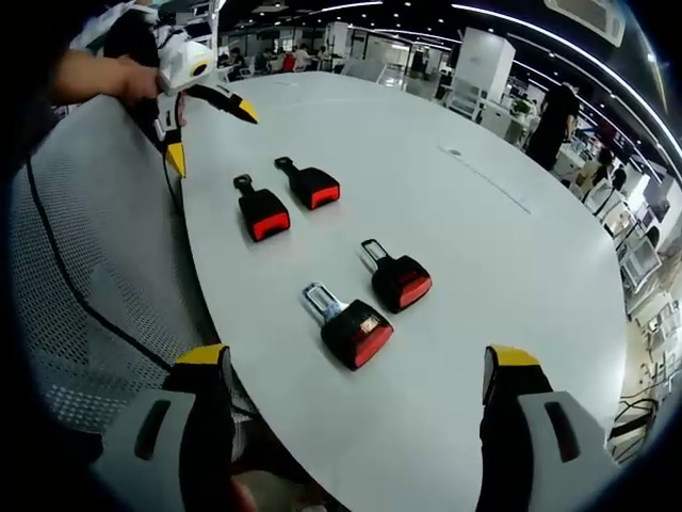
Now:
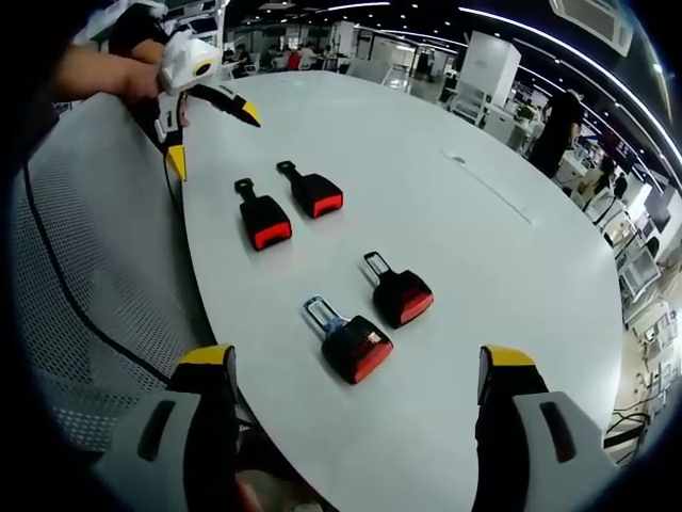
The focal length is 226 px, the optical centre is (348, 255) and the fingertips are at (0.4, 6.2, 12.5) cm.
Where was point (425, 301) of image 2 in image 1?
[424, 285]
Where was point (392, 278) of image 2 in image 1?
[390, 264]
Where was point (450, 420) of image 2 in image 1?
[454, 407]
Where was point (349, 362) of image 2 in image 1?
[348, 346]
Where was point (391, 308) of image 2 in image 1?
[390, 293]
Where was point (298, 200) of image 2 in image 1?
[296, 192]
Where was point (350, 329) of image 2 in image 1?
[348, 313]
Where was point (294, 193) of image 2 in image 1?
[292, 187]
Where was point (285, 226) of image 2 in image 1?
[283, 217]
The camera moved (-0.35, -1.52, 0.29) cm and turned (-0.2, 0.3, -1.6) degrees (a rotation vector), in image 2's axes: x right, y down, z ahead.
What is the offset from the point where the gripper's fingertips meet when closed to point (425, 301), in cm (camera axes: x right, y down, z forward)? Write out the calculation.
Same point in image 1: (424, 285)
Lens distortion: small
With the camera's turn undone = (424, 285) rotated by (0.2, -0.3, 1.6) degrees = (422, 286)
Shift in y = 286 − 301 = -15 px
Pixels from centre = 286 − 255 = 31 px
Depth = (focal length × move down − pixels from centre × move ahead) / shift = (226 × (-1.52) − 31 × 0.29) / (-15) = (-343.52 − 8.99) / (-15) = -352.51 / (-15) = 23.5 cm
Right of the camera ≈ 8.5 cm
Down from the camera ≈ 5.0 cm
From the fingertips = (right, down, depth) − fingertips = (8.5, 5.0, 23.5) − (0.4, 6.2, 12.5) = (8.1, -1.2, 11.0) cm
Between the fingers? no
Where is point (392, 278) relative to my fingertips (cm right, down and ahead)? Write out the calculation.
Same point in image 1: (390, 264)
Lens distortion: small
With the camera's turn undone = (390, 264) rotated by (0.2, -0.3, 1.6) degrees = (389, 264)
Shift in y = 264 − 278 = -14 px
Pixels from centre = 264 − 255 = 9 px
Depth = (focal length × move down − pixels from centre × move ahead) / shift = (226 × (-1.52) − 9 × 0.29) / (-14) = (-343.52 − 2.61) / (-14) = -346.13 / (-14) = 24.7 cm
Right of the camera = (x − centre x) × depth / focal length = (392 − 348) × 24.7 / 226 = 4.8 cm
Down from the camera = (y − centre y) × depth / focal length = (278 − 255) × 24.7 / 226 = 2.5 cm
From the fingertips = (right, down, depth) − fingertips = (4.8, 2.5, 24.7) − (0.4, 6.2, 12.5) = (4.4, -3.7, 12.2) cm
Between the fingers? no
